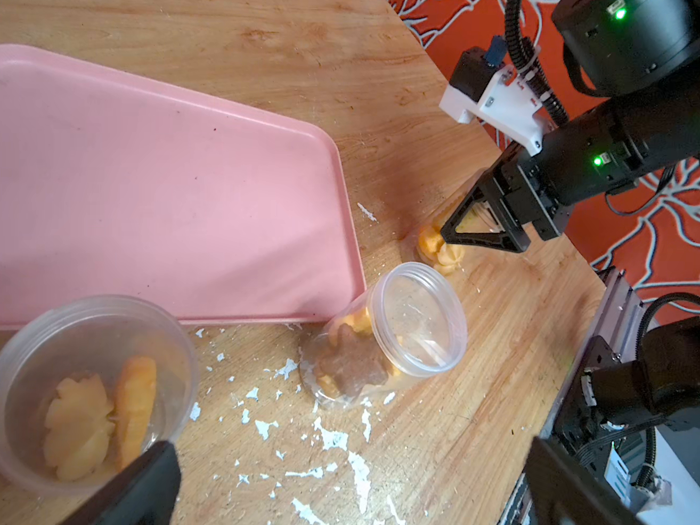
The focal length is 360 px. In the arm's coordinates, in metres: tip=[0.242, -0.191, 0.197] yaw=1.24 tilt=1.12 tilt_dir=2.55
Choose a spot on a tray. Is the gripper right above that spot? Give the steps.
Tray: pixel (108, 178)
Spot straight below the gripper: (217, 487)
Error right in the picture ≈ -0.124 m
Error up in the picture ≈ 0.193 m
Picture right, in the arm's axes = (cos(yaw), sin(yaw)) = (cos(1.24), sin(1.24)) = (0.325, 0.946)
Picture up, in the arm's axes = (-sin(yaw), cos(yaw)) = (-0.946, 0.325)
Move = error right × picture right + error up × picture up = -0.124 × (0.325, 0.946) + 0.193 × (-0.946, 0.325) = (-0.223, -0.055) m
Target = tip + move = (0.242, -0.191) + (-0.223, -0.055) = (0.019, -0.246) m
Distance to move = √((-0.223)² + (-0.055)²) = 0.230 m
Lined up (within 0.02 m)? 0.230 ≥ 0.02, so no
